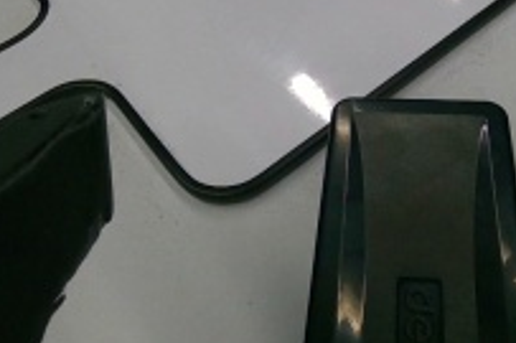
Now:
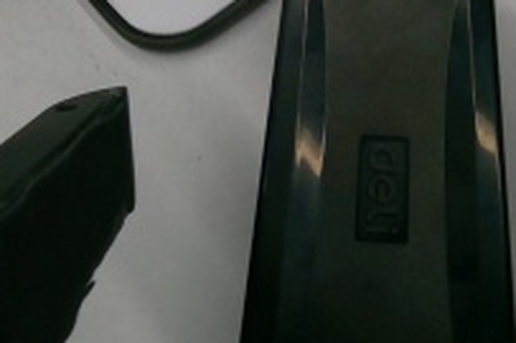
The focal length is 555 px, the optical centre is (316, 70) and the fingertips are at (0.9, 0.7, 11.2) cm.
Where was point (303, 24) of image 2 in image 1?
[344, 176]
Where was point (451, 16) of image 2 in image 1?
[474, 167]
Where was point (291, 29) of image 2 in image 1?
[333, 181]
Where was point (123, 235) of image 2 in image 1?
out of view
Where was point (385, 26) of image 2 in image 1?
[417, 178]
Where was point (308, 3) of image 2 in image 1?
[348, 158]
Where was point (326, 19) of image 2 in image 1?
[364, 172]
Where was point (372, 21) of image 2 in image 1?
[404, 173]
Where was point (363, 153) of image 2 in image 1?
[400, 294]
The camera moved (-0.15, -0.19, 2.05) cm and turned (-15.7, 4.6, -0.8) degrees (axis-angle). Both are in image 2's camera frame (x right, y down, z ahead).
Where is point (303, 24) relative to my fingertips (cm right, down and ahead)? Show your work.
In image 1: (344, 176)
Lens distortion: small
Without the rotation = (344, 176) rotated by (15.7, -4.6, 0.8) degrees = (299, 23)
Shift in x = 299 − 303 = -4 px, too small to triangulate
Estimated depth ≈ 12.2 cm
Right of the camera = (x − centre x) × depth ÷ focal length = (303 − 316) × 12.2 ÷ 555 = -0.3 cm
Down from the camera = (y − centre y) × depth ÷ focal length = (24 − 70) × 12.2 ÷ 555 = -1.0 cm
Offset = (right, down, depth) − fingertips = (-0.3, -1.0, 12.2) − (0.9, 0.7, 11.2) = (-1.2, -1.7, 1.0) cm
Is that point where the fingertips would close? maybe
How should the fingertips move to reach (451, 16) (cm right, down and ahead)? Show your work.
In image 1: (474, 167)
Lens distortion: small
Without the rotation = (474, 167) rotated by (15.7, -4.6, 0.8) degrees = (425, 15)
Shift in x = 425 − 451 = -26 px
Pixels from centre = 425 − 316 = 109 px
Depth = (focal length × move right − pixels from centre × move ahead) ÷ shift = (555 × (-0.15) − 109 × 2.05) ÷ (-26) = (-83.25 − 223.45) ÷ (-26) = -306.7 ÷ (-26) = 11.8 cm
Right of the camera = (x − centre x) × depth ÷ focal length = (451 − 316) × 11.8 ÷ 555 = 2.9 cm
Down from the camera = (y − centre y) × depth ÷ focal length = (16 − 70) × 11.8 ÷ 555 = -1.1 cm
Offset = (right, down, depth) − fingertips = (2.9, -1.1, 11.8) − (0.9, 0.7, 11.2) = (2.0, -1.8, 0.6) cm
Is that point where the fingertips would close? maybe
